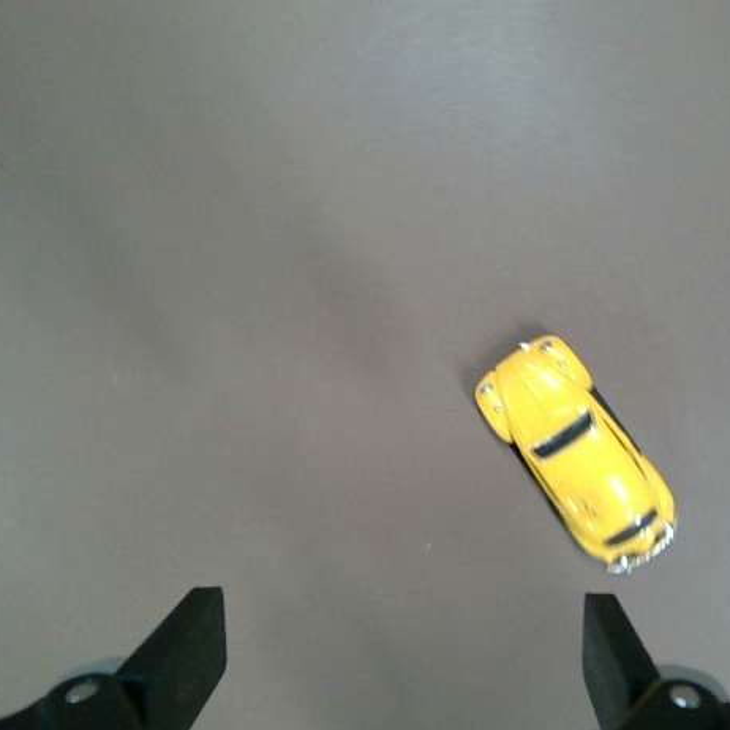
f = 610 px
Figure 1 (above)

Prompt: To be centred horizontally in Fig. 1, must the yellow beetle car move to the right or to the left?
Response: left

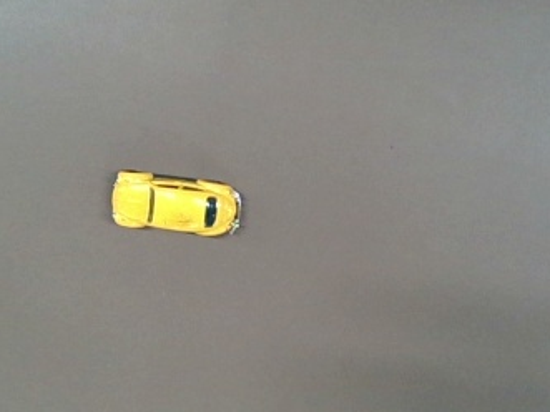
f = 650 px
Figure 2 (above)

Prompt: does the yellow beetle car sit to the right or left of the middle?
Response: left

